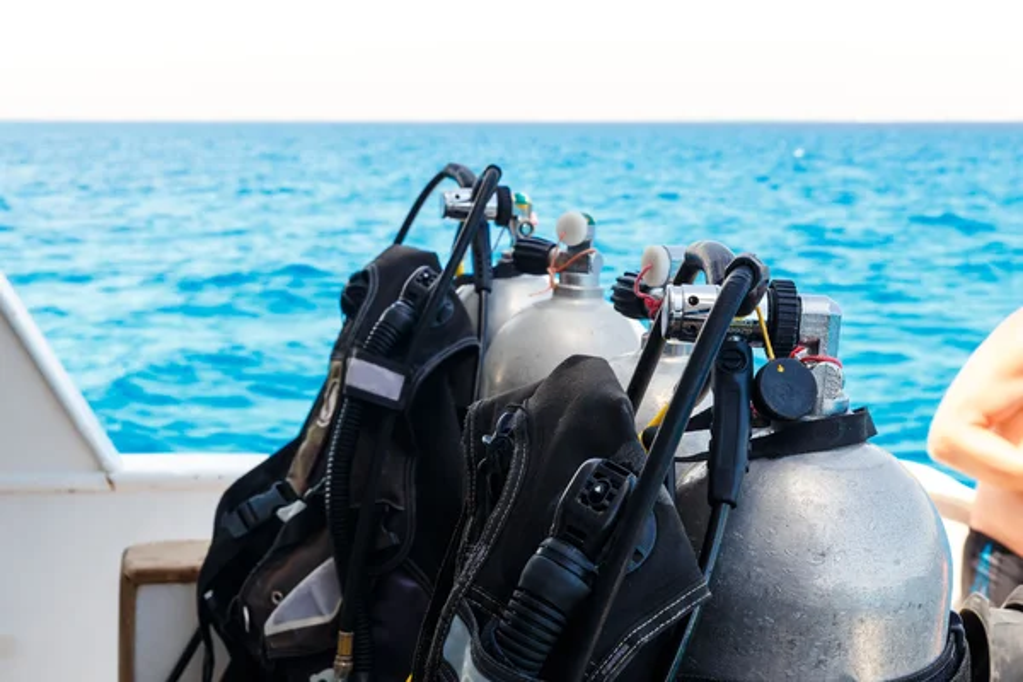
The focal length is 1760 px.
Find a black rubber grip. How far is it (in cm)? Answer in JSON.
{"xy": [785, 316], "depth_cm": 115.9}
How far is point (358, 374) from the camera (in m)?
1.564
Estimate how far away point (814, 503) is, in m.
1.139
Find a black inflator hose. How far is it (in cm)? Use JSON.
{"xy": [384, 432], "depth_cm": 157.0}
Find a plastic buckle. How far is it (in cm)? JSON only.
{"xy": [260, 508], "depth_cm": 174.1}
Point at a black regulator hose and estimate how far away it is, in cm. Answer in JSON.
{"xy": [723, 466], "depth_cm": 111.5}
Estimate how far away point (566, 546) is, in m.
1.073
